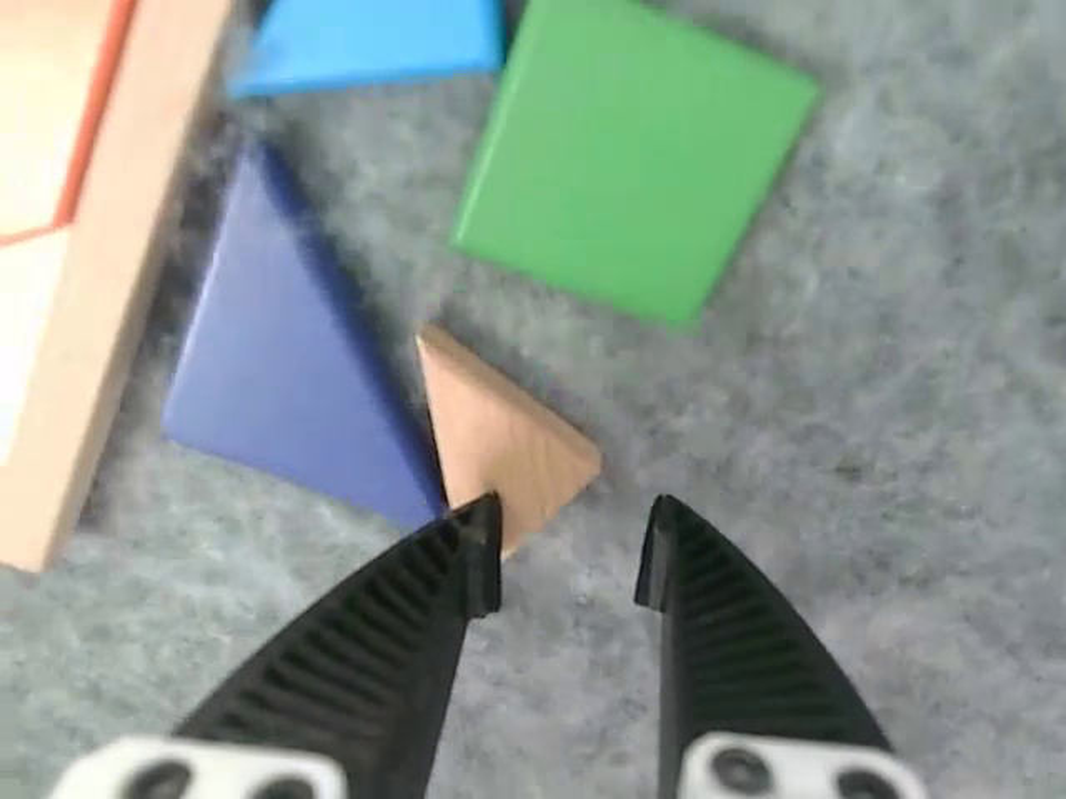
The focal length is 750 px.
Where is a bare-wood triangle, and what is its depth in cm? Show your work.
Location: (508, 455)
Opposite edges: (421, 370), (557, 510)
Size in the image = sqrt((557 - 421)^2 + (510 - 370)^2) = 195 px
Real size ≈ 3.0 cm
Depth = focal length * real size / size in the image = 750 * 3.0 / 195 = 11.5 cm
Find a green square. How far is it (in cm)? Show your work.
Location: (633, 150)
Opposite edges: (496, 105), (758, 204)
Size in the image = sqrt((758 - 496)^2 + (204 - 105)^2) = 280 px
Real size ≈ 3.4 cm
Depth = focal length * real size / size in the image = 750 * 3.4 / 280 = 9.1 cm
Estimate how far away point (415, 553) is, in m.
0.105
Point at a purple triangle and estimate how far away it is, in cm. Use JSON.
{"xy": [285, 375], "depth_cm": 10.9}
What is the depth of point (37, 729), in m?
0.157
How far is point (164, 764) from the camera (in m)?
0.071
